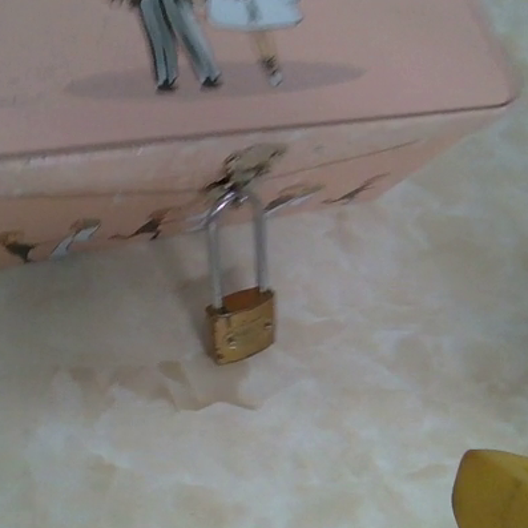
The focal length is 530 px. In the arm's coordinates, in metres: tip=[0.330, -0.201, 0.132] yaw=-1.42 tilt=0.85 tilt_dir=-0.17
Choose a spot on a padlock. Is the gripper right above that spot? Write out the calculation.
Padlock: pixel (241, 318)
Going straight down, the gripper lands at: (87, 471)
Offset right in the image ≈ 0.052 m
Offset up in the image ≈ 0.059 m
Image right, in the arm's axes = (cos(yaw), sin(yaw)) = (cos(-1.42), sin(-1.42)) = (0.150, -0.989)
Image up, in the arm's axes = (-sin(yaw), cos(yaw)) = (0.989, 0.150)
Move = offset right × image right + offset up × image up = 0.052 × (0.150, -0.989) + 0.059 × (0.989, 0.150) = (0.066, -0.043) m
Target = tip + move = (0.330, -0.201) + (0.066, -0.043) = (0.396, -0.244) m
Length of the move = √(0.066² + (-0.043)²) = 0.079 m
Lined up (within 0.02 m)? 0.079 ≥ 0.02, so no
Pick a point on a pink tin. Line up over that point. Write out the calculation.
Pink tin: pixel (9, 113)
Going straight down, the gripper lands at: (87, 471)
Offset right in the image ≈ -0.042 m
Offset up in the image ≈ 0.089 m
Image right, in the arm's axes = (cos(yaw), sin(yaw)) = (cos(-1.42), sin(-1.42)) = (0.150, -0.989)
Image up, in the arm's axes = (-sin(yaw), cos(yaw)) = (0.989, 0.150)
Move = offset right × image right + offset up × image up = -0.042 × (0.150, -0.989) + 0.089 × (0.989, 0.150) = (0.082, 0.055) m
Target = tip + move = (0.330, -0.201) + (0.082, 0.055) = (0.412, -0.146) m
Length of the move = √(0.082² + 0.055²) = 0.099 m
Lined up before moving (within 0.02 m)? 0.099 ≥ 0.02, so no
